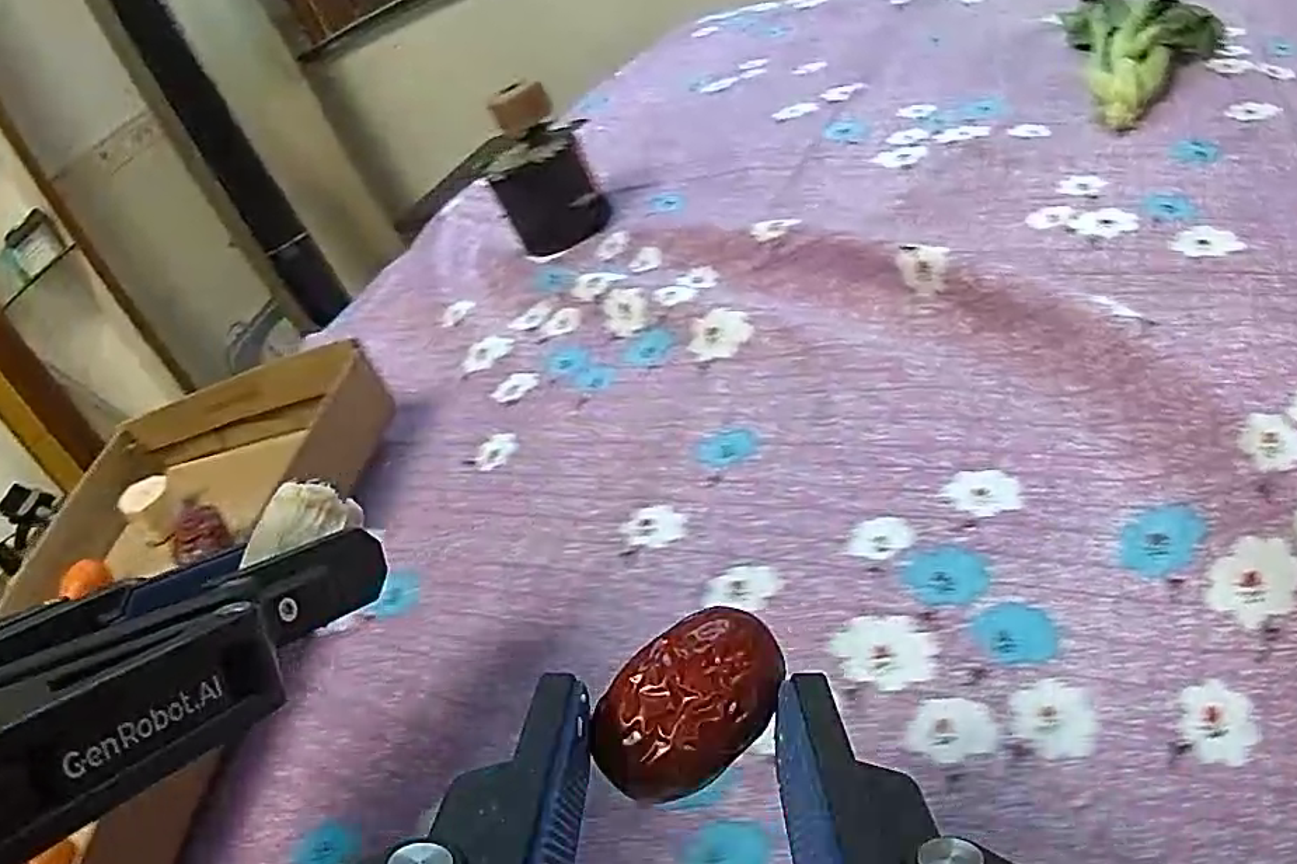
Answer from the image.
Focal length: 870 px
vertically in the picture, does the wrinkled red date go down or up to reach the brown cap located at column 516, row 108? Answer in JSON. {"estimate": "up"}
In the picture, would the purple flowered cloth located at column 1265, row 494 be moved right or left to get to the brown cap located at column 516, row 108? Answer in JSON. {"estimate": "left"}
Tell me whether the purple flowered cloth located at column 1265, row 494 has to head closer to the camera or farther from the camera to reach the brown cap located at column 516, row 108. Answer in JSON. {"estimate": "farther"}
The purple flowered cloth located at column 1265, row 494 is the goal: which vertical direction on screen gets the wrinkled red date there? Answer in JSON. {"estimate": "up"}
Does the wrinkled red date lie closer to the camera than the brown cap located at column 516, row 108, or farther from it? Answer in JSON. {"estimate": "closer"}
right or left: where does the wrinkled red date have to go to get to the purple flowered cloth located at column 1265, row 494? Answer in JSON. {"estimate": "right"}
